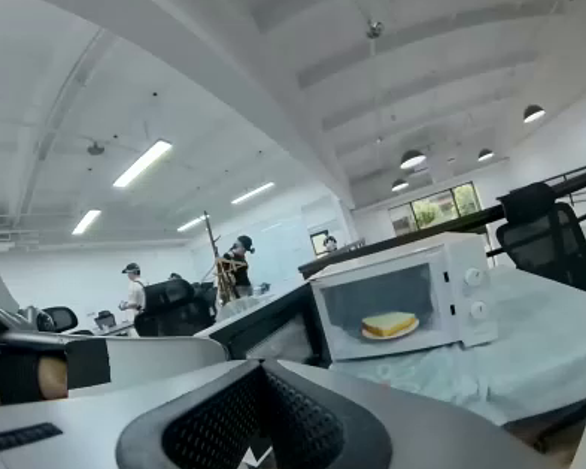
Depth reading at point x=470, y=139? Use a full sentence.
The z-distance from the camera to point x=470, y=139 is 494 cm.

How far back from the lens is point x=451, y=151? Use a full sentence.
Seen from the camera, point x=451, y=151 lies at a depth of 536 cm.

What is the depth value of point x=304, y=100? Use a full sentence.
The distance from the camera to point x=304, y=100 comes out to 343 cm.

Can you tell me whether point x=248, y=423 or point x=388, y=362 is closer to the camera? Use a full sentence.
Looking at point x=248, y=423 and point x=388, y=362, what sits nearer the lens is point x=248, y=423.

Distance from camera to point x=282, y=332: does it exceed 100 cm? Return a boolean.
false

